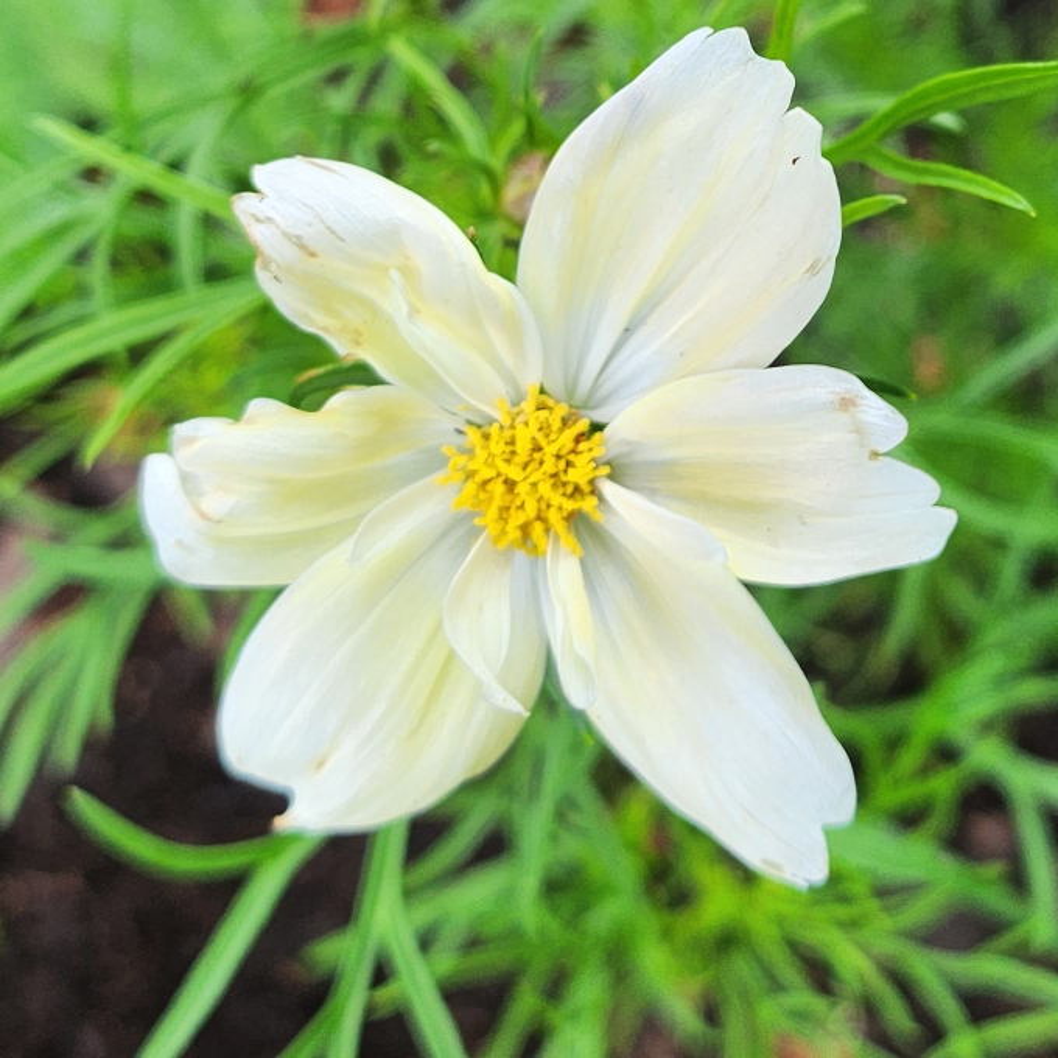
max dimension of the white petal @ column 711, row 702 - 3.2 centimeters
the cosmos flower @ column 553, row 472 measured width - 6.4 centimeters
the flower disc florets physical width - 1.3 centimeters
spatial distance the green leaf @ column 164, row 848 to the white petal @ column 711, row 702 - 4.9 centimeters
